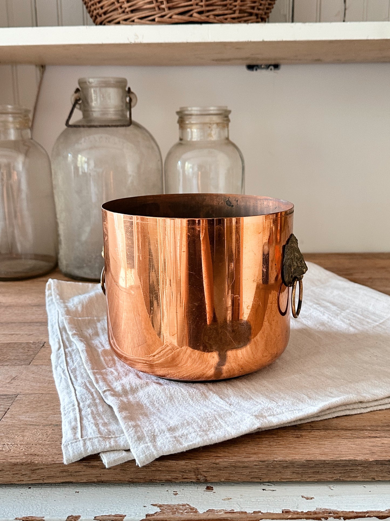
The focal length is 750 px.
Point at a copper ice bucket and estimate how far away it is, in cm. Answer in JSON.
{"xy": [200, 283], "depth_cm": 67.3}
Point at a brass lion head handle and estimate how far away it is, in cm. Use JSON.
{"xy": [293, 271], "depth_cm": 71.8}
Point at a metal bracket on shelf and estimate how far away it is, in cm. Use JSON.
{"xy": [263, 67], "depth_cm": 110.7}
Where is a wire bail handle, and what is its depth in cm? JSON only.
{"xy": [78, 102], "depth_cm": 100.6}
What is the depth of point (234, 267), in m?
0.68
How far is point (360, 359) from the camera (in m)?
0.75
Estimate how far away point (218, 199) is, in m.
0.80
